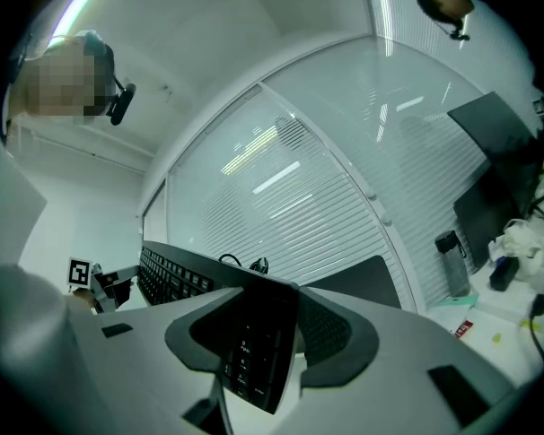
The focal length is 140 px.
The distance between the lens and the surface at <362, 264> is 32.7 cm.
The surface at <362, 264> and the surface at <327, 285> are 11.9 cm apart.
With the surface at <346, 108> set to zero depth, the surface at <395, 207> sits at -13.4 cm.
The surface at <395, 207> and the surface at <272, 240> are 44.0 cm apart.
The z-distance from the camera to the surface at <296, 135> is 57.2 cm.
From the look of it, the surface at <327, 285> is 36.0 cm from the camera.
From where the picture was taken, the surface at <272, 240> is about 51.6 cm away.
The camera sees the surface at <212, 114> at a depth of 98.4 cm.
